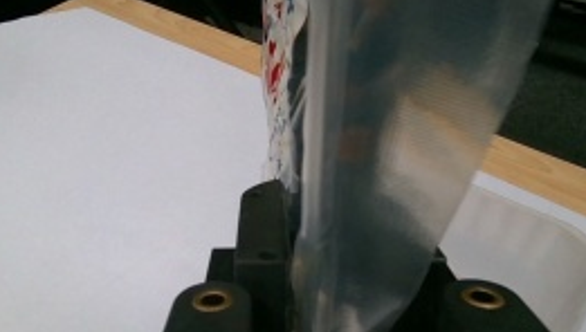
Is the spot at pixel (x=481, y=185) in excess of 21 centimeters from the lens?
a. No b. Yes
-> b
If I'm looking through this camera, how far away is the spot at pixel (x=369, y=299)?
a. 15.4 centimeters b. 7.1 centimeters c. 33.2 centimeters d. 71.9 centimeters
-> b
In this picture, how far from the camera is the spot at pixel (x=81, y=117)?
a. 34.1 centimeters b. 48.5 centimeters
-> b
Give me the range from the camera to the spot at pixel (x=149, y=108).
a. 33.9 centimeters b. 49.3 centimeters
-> b
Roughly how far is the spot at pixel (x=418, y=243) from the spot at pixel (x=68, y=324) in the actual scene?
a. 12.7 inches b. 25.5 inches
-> a
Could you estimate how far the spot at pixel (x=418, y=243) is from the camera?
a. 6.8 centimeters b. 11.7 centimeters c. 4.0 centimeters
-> a
